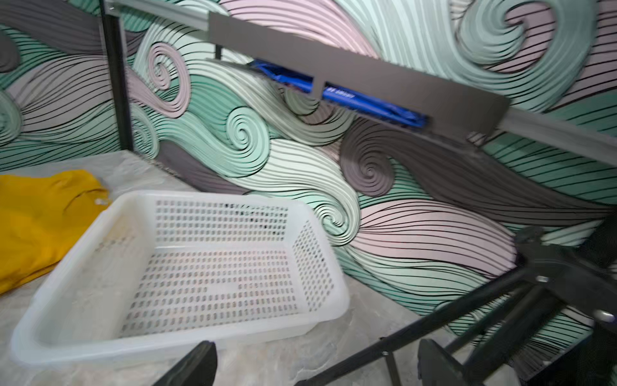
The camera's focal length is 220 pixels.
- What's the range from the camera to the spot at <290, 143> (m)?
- 0.499 m.
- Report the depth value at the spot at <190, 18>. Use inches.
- 18.2 in.
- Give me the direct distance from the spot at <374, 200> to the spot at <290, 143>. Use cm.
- 22.2 cm.
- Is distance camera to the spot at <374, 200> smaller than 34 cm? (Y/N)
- N.
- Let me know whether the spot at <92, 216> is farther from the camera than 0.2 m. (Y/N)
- Y.
